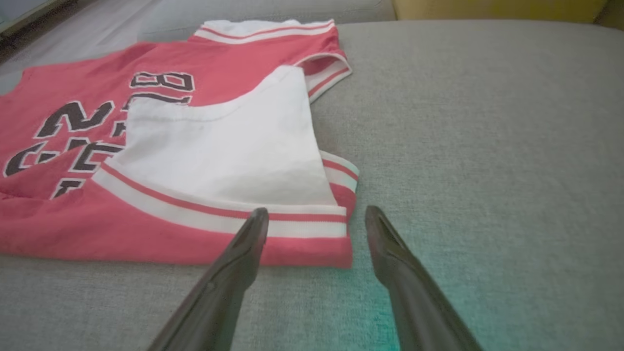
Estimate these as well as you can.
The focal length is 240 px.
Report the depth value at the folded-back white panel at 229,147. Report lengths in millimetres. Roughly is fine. Approximately 143 mm.
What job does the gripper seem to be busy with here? Folding a garment
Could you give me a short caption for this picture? Gripper beside a partly folded red-and-white jersey
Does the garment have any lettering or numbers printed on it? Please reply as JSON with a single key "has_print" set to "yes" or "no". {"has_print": "yes"}
